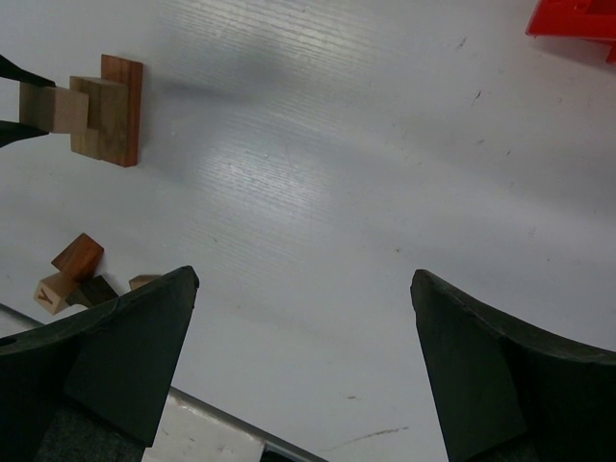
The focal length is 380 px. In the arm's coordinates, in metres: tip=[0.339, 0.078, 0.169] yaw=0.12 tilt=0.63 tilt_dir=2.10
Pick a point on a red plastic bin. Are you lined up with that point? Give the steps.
Red plastic bin: at (589, 19)
Where the gripper would land if it went straight down: (368, 195)
Error right in the image ≈ 0.114 m
Error up in the image ≈ 0.105 m
Image right, in the arm's axes = (cos(yaw), sin(yaw)) = (cos(0.12), sin(0.12)) = (0.993, 0.120)
Image up, in the arm's axes = (-sin(yaw), cos(yaw)) = (-0.120, 0.993)
Move = error right × image right + error up × image up = 0.114 × (0.993, 0.120) + 0.105 × (-0.120, 0.993) = (0.101, 0.118) m
New position = tip + move = (0.339, 0.078) + (0.101, 0.118) = (0.440, 0.196) m
Length of the move = √(0.101² + 0.118²) = 0.155 m
Lined up (within 0.02 m)? 0.155 ≥ 0.02, so no
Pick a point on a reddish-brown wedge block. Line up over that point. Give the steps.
Reddish-brown wedge block: at (78, 262)
Where the gripper would land if it went straight down: (368, 195)
Error right in the image ≈ -0.290 m
Error up in the image ≈ -0.081 m
Image right, in the arm's axes = (cos(yaw), sin(yaw)) = (cos(0.12), sin(0.12)) = (0.993, 0.120)
Image up, in the arm's axes = (-sin(yaw), cos(yaw)) = (-0.120, 0.993)
Move = error right × image right + error up × image up = -0.290 × (0.993, 0.120) + (-0.081) × (-0.120, 0.993) = (-0.278, -0.115) m
New position = tip + move = (0.339, 0.078) + (-0.278, -0.115) = (0.061, -0.037) m
Length of the move = √((-0.278)² + (-0.115)²) = 0.301 m
Lined up before the move (within 0.02 m)? 0.301 ≥ 0.02, so no
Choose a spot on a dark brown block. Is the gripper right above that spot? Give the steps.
Dark brown block: at (92, 293)
Where the gripper would land if it went straight down: (368, 195)
Error right in the image ≈ -0.276 m
Error up in the image ≈ -0.113 m
Image right, in the arm's axes = (cos(yaw), sin(yaw)) = (cos(0.12), sin(0.12)) = (0.993, 0.120)
Image up, in the arm's axes = (-sin(yaw), cos(yaw)) = (-0.120, 0.993)
Move = error right × image right + error up × image up = -0.276 × (0.993, 0.120) + (-0.113) × (-0.120, 0.993) = (-0.261, -0.145) m
New position = tip + move = (0.339, 0.078) + (-0.261, -0.145) = (0.078, -0.067) m
Length of the move = √((-0.261)² + (-0.145)²) = 0.299 m
Lined up (within 0.02 m)? 0.299 ≥ 0.02, so no
